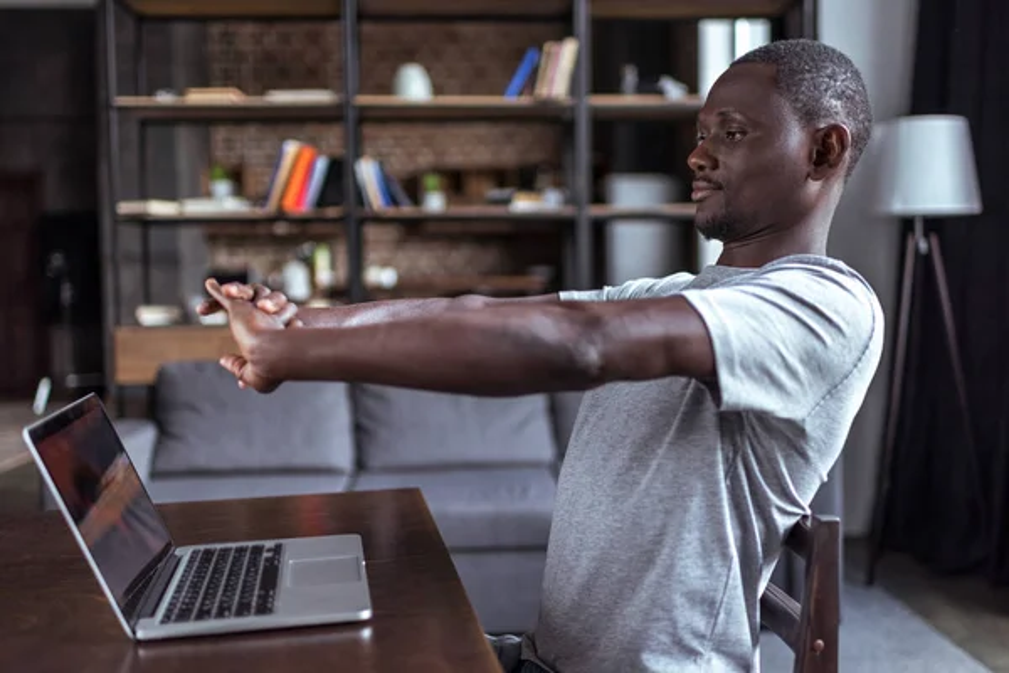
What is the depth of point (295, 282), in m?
5.344
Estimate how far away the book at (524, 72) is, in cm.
388.7
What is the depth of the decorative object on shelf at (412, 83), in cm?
398.8
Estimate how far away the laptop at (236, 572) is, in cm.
96.0
